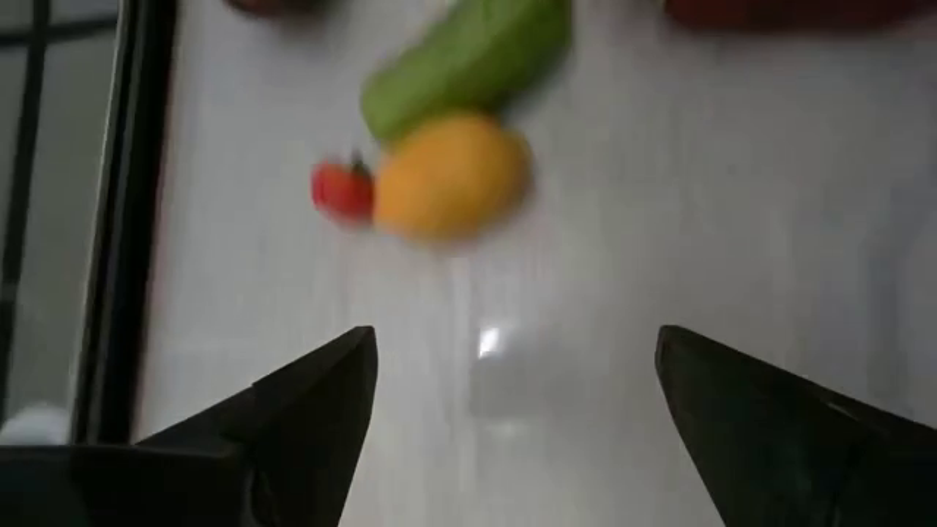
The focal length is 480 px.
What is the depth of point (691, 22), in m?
0.228
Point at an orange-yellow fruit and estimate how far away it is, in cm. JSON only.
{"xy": [450, 174], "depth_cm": 20.0}
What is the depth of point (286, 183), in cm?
26.5
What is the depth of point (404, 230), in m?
0.216
